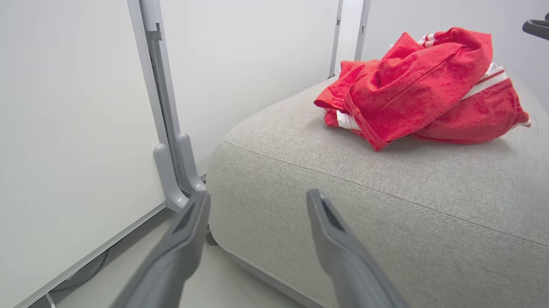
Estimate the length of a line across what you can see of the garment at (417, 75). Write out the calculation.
Actual size ≈ 12.7 cm
Opposite edges: (414, 40), (424, 139)
Apparent size = √((424 − 414)² + (139 − 40)²) = 100 px
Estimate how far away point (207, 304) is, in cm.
54.4
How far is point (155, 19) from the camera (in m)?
0.540
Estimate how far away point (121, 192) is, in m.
0.588
